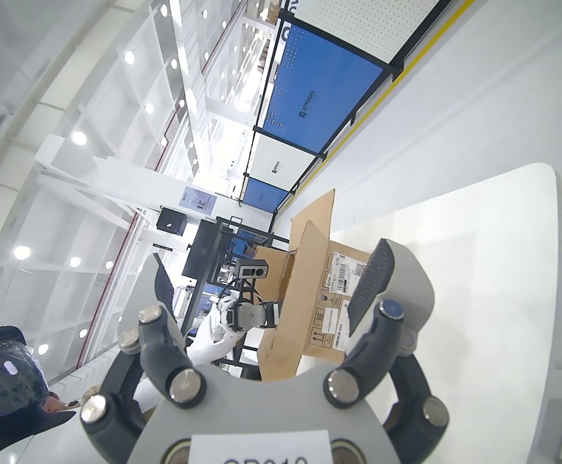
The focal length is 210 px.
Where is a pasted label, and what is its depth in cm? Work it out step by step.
Location: (341, 289)
Edge pixels: (336, 293), (350, 257)
Apparent size = sqrt((350 - 336)^2 + (293 - 257)^2) = 39 px
True size ≈ 7.8 cm
Distance from the camera = focal length * true size / apparent size = 210 * 7.8 / 39 = 42.0 cm
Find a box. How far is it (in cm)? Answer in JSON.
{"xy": [307, 264], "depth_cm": 39.9}
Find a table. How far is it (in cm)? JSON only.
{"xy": [483, 264], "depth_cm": 28.8}
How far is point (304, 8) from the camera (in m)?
1.66
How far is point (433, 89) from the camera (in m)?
1.40
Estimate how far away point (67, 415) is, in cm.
44.4
